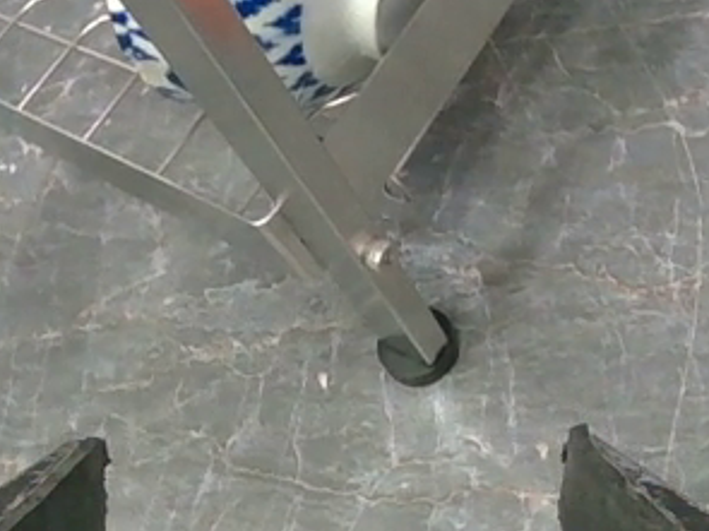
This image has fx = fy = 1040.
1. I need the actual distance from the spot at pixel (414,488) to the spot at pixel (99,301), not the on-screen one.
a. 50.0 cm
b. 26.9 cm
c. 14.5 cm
c
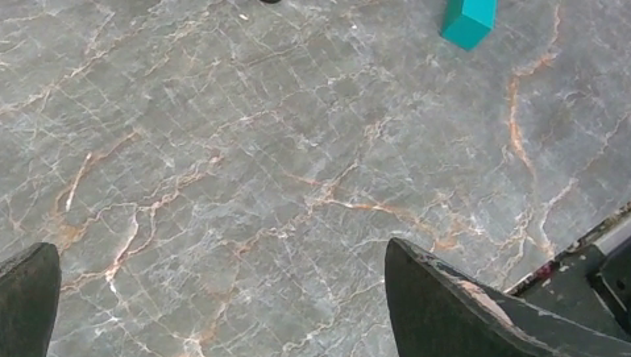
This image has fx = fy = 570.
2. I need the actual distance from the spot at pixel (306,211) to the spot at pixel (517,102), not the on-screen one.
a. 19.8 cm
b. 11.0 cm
a
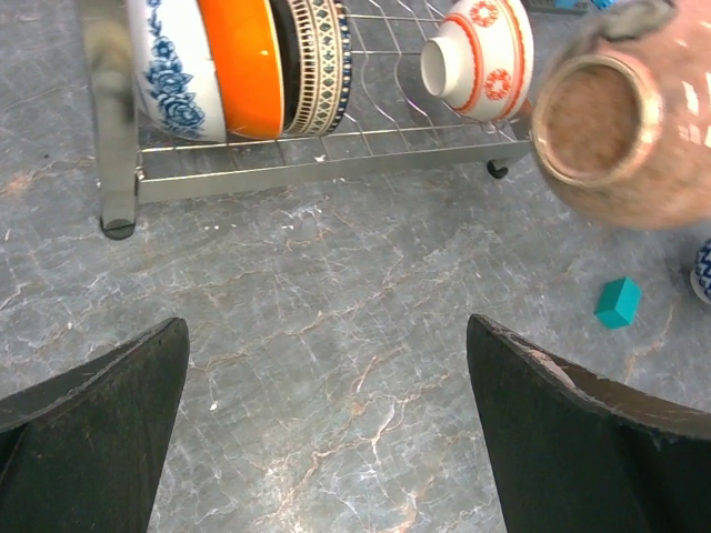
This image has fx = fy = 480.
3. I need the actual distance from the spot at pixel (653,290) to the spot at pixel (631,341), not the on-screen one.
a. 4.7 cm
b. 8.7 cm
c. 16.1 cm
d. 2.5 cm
b
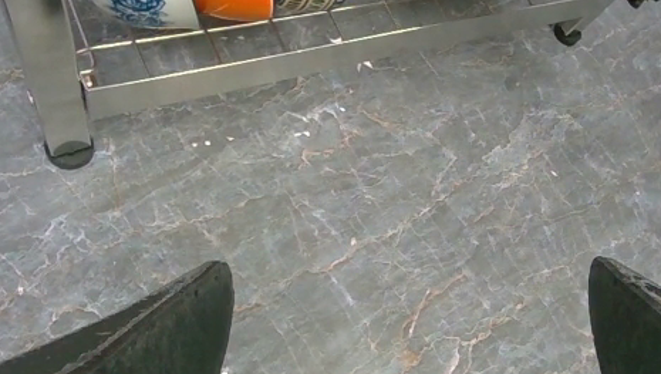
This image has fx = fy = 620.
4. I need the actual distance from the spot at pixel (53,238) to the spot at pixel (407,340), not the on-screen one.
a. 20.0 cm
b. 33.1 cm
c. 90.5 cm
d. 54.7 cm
a
